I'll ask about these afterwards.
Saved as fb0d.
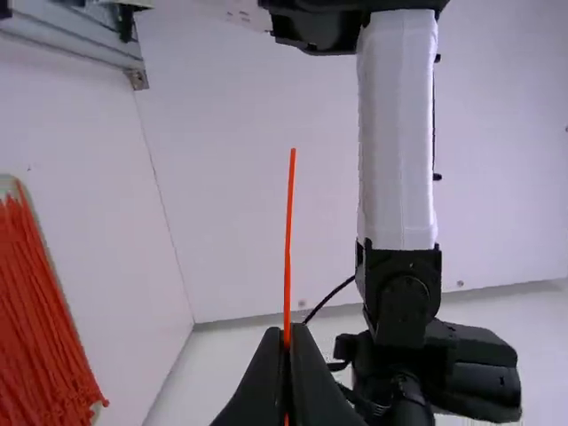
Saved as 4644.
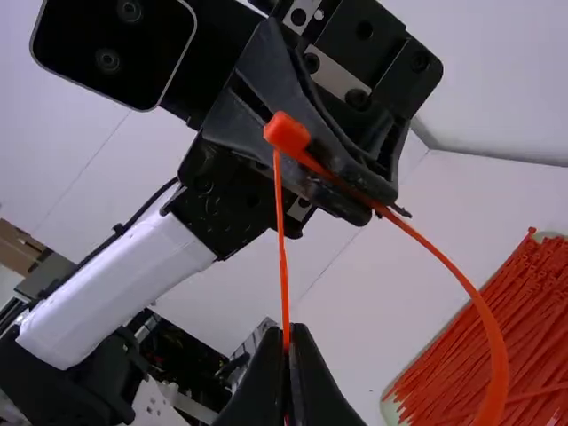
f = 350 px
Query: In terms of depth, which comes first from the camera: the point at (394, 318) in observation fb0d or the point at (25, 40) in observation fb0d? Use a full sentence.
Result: Measured from the camera, the closer of the point at (394, 318) in observation fb0d and the point at (25, 40) in observation fb0d is the point at (394, 318) in observation fb0d.
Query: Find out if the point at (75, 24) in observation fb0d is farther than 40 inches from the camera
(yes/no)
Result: No
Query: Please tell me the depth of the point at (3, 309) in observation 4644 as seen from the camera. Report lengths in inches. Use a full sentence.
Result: The point at (3, 309) in observation 4644 lies at roughly 183.2 inches from the camera.
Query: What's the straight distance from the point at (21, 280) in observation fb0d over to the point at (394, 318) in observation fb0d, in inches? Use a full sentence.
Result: Between the point at (21, 280) in observation fb0d and the point at (394, 318) in observation fb0d, the distance is 17.0 inches.
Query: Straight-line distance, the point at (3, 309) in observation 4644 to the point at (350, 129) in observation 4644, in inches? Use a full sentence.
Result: Going straight from the point at (3, 309) in observation 4644 to the point at (350, 129) in observation 4644 covers 238.7 inches.
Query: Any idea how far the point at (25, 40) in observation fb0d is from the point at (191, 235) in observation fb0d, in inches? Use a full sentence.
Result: The vector from the point at (25, 40) in observation fb0d to the point at (191, 235) in observation fb0d has a length of 20.3 inches.
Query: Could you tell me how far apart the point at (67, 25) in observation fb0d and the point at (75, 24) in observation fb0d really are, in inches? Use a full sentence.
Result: The distance separating the point at (67, 25) in observation fb0d and the point at (75, 24) in observation fb0d is roughly 1.1 inches.
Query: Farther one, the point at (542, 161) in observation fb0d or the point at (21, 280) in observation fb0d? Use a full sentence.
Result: Of the point at (542, 161) in observation fb0d and the point at (21, 280) in observation fb0d, the camera is farther from the point at (542, 161) in observation fb0d.
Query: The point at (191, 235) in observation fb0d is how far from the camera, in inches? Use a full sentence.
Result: The distance from the camera to the point at (191, 235) in observation fb0d is 34.7 inches.
